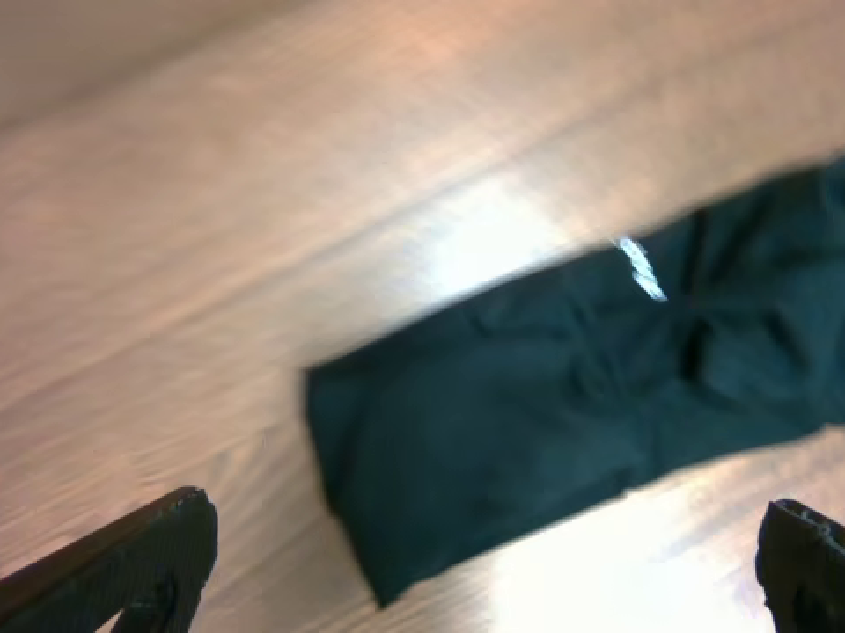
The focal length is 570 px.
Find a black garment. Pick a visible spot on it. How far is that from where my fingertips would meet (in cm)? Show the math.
Where the fingertips would meet: pixel (483, 520), depth ~ 9.5 cm
Black garment: pixel (571, 385), depth ~ 37.4 cm
Ahead = object depth - fingertip depth = 37.4 - 9.5 = 27.9 cm
Right of the fingertips ~ 5.4 cm
Down from the fingertips ~ 1.1 cm
Straight-line distance = sqrt(ahead**2 + right**2 + down**2) = sqrt(27.9**2 + 5.4**2 + 1.1**2) = 28.4 cm
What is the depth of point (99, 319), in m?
0.364
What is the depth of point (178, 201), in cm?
37.6
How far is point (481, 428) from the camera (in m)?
0.371
